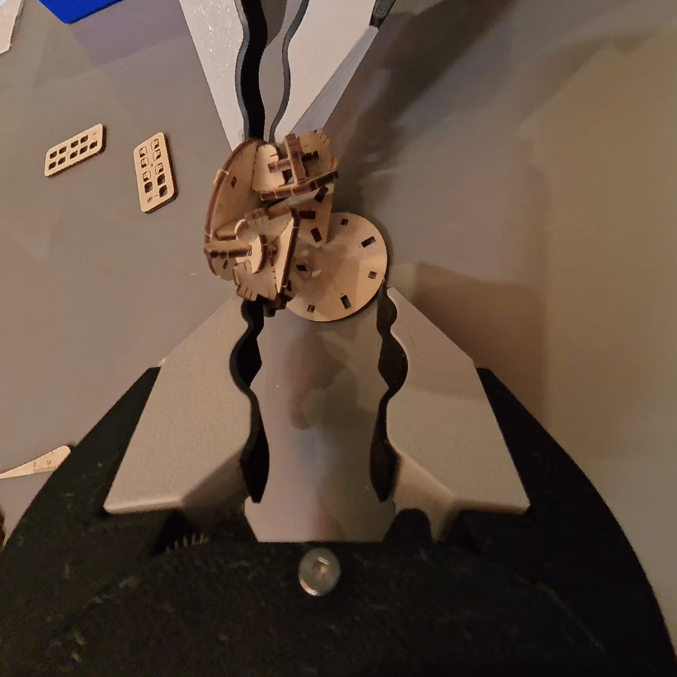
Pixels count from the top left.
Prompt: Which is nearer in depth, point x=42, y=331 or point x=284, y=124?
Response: point x=284, y=124

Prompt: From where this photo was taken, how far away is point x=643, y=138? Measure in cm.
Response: about 13.8 cm

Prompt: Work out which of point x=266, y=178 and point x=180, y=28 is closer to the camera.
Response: point x=266, y=178

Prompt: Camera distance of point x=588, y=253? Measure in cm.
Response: about 13.5 cm

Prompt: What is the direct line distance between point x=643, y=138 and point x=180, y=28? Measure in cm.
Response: about 29.1 cm

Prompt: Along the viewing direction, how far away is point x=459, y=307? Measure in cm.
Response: about 14.4 cm

